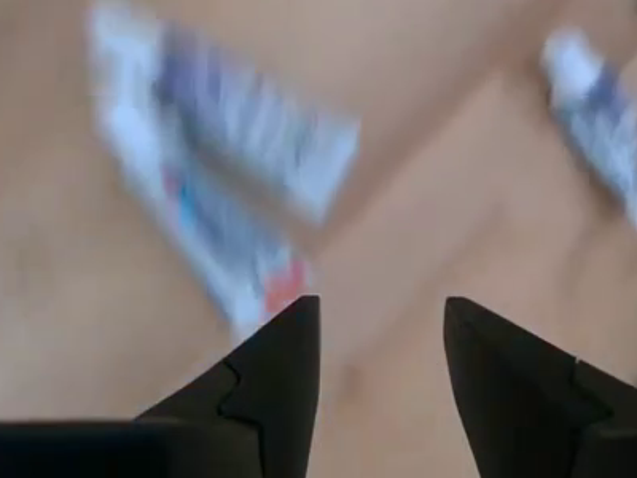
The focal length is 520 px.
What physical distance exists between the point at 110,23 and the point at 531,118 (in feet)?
0.579

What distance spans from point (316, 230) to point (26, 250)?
0.105 m

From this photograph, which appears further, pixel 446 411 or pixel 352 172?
pixel 446 411

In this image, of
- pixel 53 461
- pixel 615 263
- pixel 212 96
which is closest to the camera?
pixel 53 461

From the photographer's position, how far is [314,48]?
7.76 inches

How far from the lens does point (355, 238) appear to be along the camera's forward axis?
0.216 meters

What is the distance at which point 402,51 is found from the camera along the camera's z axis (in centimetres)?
20.7

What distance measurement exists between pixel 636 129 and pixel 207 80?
191 millimetres

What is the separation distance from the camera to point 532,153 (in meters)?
0.234

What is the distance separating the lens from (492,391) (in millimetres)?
80

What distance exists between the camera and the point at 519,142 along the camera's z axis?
232 mm

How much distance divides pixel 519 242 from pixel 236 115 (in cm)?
14.6

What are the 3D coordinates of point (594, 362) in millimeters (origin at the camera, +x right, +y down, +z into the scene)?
(149, 66, 271)

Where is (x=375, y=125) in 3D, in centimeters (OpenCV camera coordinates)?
(2.3, -4.7, 21.0)

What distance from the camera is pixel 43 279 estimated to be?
185 mm

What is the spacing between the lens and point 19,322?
18.5 centimetres

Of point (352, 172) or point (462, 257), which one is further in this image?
point (462, 257)

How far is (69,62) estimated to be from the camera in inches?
6.89

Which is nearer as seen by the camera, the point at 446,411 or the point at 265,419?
the point at 265,419

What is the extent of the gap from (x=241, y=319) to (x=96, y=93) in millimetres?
97

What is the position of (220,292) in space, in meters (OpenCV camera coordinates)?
(-0.037, 0.020, 0.199)

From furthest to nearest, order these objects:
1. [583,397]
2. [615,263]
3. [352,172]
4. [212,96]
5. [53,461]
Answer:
[615,263] > [352,172] > [212,96] > [583,397] > [53,461]

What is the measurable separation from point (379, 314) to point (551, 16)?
0.153 meters
